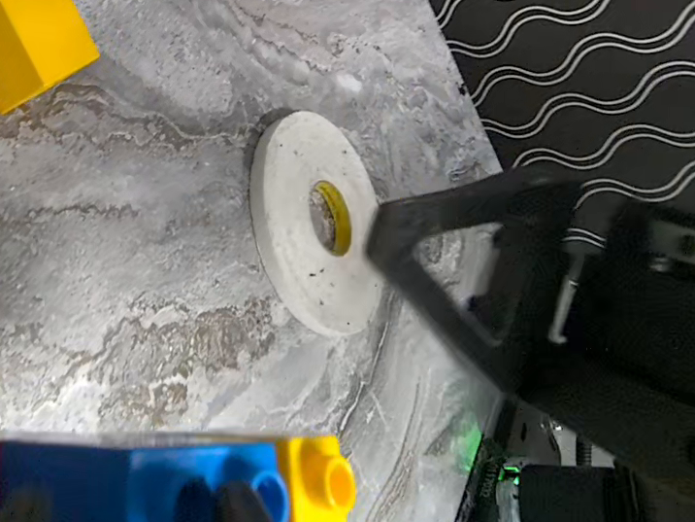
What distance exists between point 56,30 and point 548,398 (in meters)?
0.191

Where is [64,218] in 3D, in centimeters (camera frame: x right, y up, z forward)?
(-10.9, 1.4, 23.8)

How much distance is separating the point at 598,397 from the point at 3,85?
20.7 centimetres

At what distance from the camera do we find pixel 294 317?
358 millimetres

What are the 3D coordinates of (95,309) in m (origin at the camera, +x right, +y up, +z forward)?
(-0.098, -0.019, 0.245)

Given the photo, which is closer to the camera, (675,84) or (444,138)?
(444,138)

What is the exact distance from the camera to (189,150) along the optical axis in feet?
1.010

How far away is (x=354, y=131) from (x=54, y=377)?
0.279 metres

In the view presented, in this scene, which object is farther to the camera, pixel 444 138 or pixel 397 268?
pixel 444 138

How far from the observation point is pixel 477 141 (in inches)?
25.02

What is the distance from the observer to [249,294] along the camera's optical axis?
33.0cm

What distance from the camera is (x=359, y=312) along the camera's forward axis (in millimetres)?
396

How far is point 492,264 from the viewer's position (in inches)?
8.94

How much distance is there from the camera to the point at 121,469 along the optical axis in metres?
0.090

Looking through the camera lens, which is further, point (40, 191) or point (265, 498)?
point (40, 191)

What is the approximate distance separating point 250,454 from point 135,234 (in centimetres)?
18.2

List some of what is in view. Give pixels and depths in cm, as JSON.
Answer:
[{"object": "white disc", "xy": [313, 222], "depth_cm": 38.5}]

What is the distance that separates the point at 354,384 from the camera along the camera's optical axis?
15.57 inches
